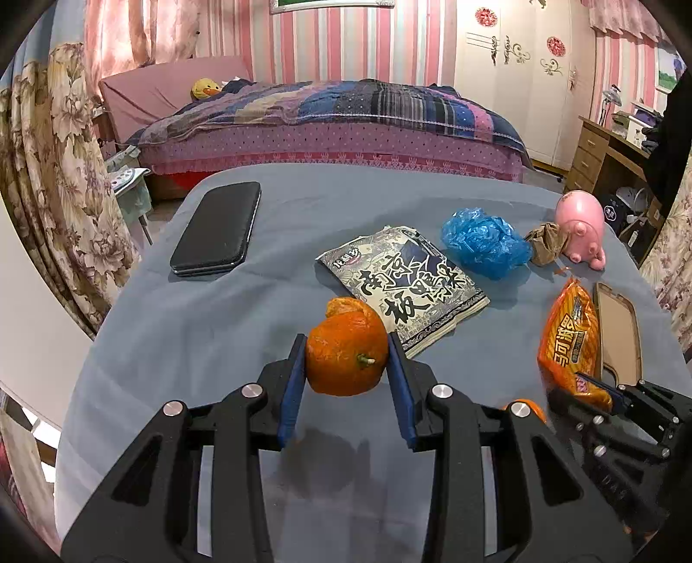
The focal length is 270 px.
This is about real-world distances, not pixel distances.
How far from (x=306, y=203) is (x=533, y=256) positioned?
0.867ft

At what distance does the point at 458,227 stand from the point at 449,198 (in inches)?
3.40

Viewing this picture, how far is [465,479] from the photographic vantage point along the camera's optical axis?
1.61 inches

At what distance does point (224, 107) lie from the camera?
3.771ft

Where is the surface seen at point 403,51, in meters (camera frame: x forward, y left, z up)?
(2.034, -0.616, 2.370)

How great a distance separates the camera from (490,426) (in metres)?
0.061

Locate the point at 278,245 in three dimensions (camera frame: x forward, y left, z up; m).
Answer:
(0.241, 0.062, 0.028)

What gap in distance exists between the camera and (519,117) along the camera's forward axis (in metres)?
1.780

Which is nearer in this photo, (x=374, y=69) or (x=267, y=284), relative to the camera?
(x=267, y=284)

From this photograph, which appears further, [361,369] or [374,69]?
[374,69]

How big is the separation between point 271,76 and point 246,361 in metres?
3.330

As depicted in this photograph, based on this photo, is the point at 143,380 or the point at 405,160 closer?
the point at 143,380

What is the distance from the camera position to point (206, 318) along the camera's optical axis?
0.607 ft

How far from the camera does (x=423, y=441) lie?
0.199 ft

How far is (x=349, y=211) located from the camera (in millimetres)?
279

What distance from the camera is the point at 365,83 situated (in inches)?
70.51

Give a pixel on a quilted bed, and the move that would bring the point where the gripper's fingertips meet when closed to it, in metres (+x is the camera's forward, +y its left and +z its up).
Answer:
[337,113], offset (0.839, 0.031, 0.712)

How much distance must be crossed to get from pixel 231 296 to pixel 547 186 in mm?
2528
